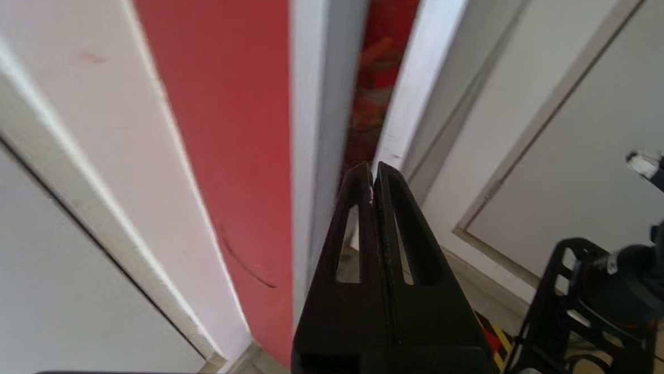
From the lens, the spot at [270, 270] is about 493 millimetres away.
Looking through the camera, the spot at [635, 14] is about 663 millimetres away.
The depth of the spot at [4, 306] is 377 millimetres.
